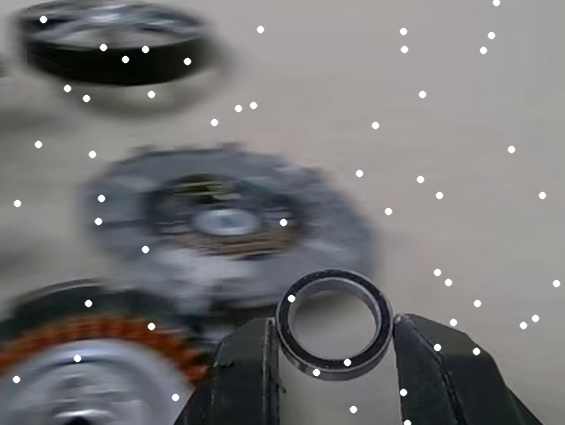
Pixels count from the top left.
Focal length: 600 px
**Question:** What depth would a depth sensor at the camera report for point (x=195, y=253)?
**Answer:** The camera is 17.4cm from point (x=195, y=253).

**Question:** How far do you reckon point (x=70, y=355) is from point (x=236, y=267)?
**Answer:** approx 5.1cm

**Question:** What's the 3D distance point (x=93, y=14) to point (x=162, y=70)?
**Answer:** They're about 4.9cm apart.

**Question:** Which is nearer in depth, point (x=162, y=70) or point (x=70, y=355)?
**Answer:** Point (x=70, y=355) is the nearer one.

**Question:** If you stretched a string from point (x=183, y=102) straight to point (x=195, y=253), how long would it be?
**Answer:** Roughly 11.2cm.

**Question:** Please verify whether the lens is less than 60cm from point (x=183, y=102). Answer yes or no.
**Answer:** yes

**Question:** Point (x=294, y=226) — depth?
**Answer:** I'd estimate 19.8cm.

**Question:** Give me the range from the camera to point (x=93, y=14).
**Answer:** 26.2cm, roughly.

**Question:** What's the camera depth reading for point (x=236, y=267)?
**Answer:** Around 16.9cm.

